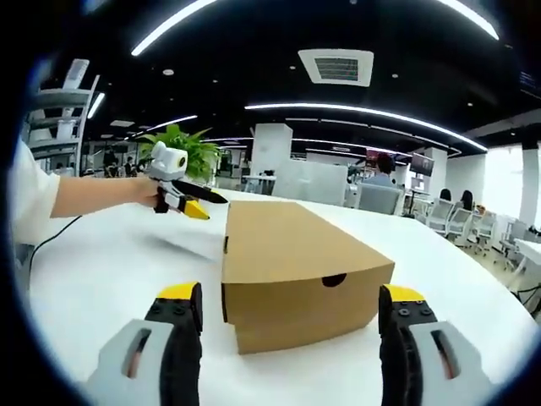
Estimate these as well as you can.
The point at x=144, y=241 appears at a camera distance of 0.302 metres.
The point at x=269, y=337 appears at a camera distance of 0.125 metres.
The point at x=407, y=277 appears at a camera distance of 0.270 metres.
